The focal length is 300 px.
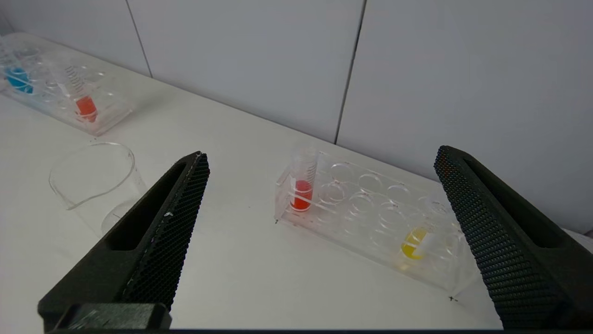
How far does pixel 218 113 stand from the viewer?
0.542m

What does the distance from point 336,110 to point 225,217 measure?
9.22 inches

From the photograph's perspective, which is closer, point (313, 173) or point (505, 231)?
point (505, 231)

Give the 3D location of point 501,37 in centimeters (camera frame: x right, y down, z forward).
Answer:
(21.8, -14.3, 32.2)

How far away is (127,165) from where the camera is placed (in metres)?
0.343

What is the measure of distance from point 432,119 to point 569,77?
0.146 metres

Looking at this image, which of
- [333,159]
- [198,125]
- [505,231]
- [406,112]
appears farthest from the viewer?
[198,125]

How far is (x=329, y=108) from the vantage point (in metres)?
0.480

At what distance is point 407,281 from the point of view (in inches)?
14.23

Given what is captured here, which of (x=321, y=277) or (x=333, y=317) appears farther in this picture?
(x=321, y=277)

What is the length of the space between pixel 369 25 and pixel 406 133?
16.5 cm

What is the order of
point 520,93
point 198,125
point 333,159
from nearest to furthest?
point 520,93, point 333,159, point 198,125

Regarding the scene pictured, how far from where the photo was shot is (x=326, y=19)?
387mm

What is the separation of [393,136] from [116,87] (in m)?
0.463

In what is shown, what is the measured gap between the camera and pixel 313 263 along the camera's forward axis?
0.368 m

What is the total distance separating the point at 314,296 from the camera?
342 mm

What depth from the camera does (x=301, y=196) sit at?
1.177ft

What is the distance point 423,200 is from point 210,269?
307mm

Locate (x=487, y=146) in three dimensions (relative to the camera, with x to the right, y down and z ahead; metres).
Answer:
(0.260, -0.033, 0.413)

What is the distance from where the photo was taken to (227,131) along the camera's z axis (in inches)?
20.20

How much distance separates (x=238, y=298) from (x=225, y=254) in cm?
5.6

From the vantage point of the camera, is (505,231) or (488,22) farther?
(488,22)

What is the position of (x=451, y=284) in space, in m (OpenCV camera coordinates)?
(0.183, 0.136, 0.359)
